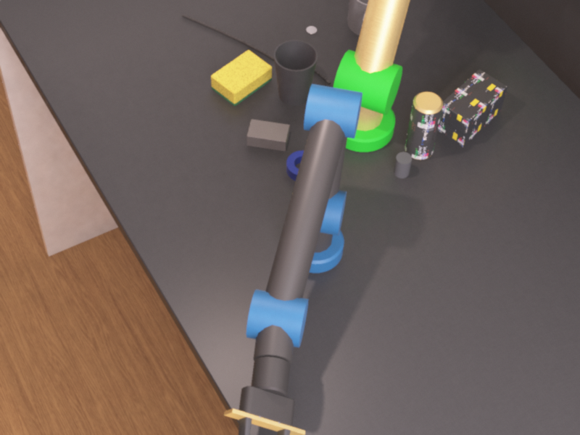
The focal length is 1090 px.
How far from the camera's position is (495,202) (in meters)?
1.972

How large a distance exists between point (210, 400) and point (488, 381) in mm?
1110

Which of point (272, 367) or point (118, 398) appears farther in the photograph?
point (118, 398)

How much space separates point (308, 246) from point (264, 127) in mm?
421

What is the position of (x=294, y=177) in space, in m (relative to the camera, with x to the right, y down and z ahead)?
(0.009, -0.073, 1.979)

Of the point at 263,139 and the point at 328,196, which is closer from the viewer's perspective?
the point at 328,196

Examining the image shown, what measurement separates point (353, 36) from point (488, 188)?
449 mm

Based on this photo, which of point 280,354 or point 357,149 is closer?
point 280,354

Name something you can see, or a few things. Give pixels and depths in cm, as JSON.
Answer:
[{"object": "box", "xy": [471, 107], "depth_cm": 201.0}, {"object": "sponge", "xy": [241, 77], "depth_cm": 208.5}]

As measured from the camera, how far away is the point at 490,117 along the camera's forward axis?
6.795 feet

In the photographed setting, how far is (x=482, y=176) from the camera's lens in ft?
6.585

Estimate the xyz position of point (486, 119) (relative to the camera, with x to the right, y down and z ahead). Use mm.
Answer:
(370, -184, 2061)

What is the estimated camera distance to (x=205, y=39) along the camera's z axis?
2.195 m

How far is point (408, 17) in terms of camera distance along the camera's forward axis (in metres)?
2.252

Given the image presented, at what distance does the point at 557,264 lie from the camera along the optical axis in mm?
1895

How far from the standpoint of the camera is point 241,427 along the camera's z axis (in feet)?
5.130

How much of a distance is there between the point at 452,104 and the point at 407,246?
0.968 ft

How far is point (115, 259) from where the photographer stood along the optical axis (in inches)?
116.50
